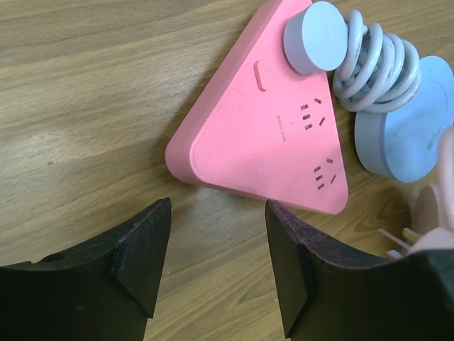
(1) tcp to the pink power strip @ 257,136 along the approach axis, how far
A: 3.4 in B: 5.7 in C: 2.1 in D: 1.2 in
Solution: D
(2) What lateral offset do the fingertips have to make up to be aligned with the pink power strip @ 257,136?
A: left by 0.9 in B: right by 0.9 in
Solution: B
